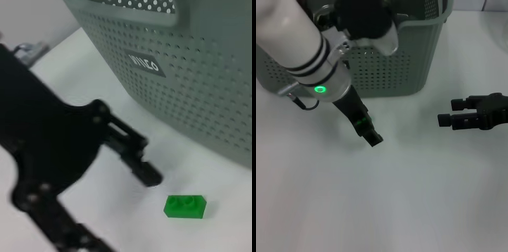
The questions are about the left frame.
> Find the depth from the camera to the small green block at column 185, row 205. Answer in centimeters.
33.8
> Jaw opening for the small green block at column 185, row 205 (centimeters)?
1.8
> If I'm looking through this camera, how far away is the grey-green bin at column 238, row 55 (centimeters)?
23.2
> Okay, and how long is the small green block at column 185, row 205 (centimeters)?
3.3
